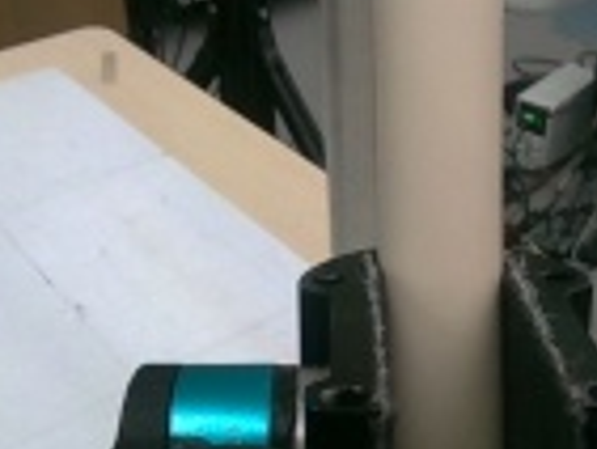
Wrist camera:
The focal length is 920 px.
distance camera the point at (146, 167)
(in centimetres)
66.2

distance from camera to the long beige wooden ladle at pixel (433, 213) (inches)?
3.7

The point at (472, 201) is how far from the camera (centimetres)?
9.3

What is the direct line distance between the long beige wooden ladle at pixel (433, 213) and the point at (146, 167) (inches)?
22.9

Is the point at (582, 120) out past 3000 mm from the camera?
Nope.

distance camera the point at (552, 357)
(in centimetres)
8.0

